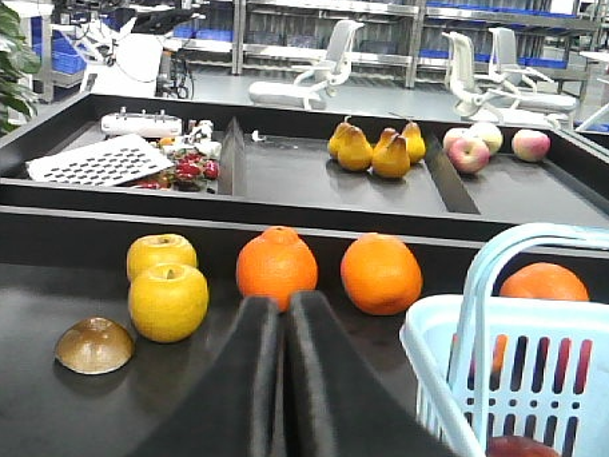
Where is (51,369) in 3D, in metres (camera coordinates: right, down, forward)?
(-0.232, 0.129, 0.615)

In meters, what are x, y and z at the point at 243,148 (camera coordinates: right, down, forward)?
(-0.129, -0.168, 1.386)

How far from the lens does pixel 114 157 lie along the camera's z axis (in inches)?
44.93

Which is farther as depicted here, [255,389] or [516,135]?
[516,135]

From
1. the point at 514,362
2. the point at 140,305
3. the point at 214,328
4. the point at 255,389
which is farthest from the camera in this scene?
the point at 214,328

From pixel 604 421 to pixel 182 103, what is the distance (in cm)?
120.8

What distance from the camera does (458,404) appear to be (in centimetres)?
40.7

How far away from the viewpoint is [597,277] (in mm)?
864

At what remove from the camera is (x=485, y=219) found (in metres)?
0.940

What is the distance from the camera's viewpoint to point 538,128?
5.319 feet

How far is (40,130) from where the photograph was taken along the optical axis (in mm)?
1199

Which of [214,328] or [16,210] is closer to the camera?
[214,328]

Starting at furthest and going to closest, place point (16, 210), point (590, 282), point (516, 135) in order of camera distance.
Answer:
point (516, 135), point (590, 282), point (16, 210)

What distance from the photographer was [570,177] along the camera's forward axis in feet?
4.713

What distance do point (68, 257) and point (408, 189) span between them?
67.4cm

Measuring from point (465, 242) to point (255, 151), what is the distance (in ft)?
2.169

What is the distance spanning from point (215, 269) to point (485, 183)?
71.2 centimetres

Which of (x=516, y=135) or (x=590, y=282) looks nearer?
(x=590, y=282)

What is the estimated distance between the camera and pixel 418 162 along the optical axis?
56.99 inches

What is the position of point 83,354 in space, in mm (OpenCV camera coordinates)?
(-204, 116, 619)

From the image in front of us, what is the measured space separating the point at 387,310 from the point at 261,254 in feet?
0.523

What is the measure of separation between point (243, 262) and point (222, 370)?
2.178ft

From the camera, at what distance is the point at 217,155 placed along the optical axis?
1.310 meters
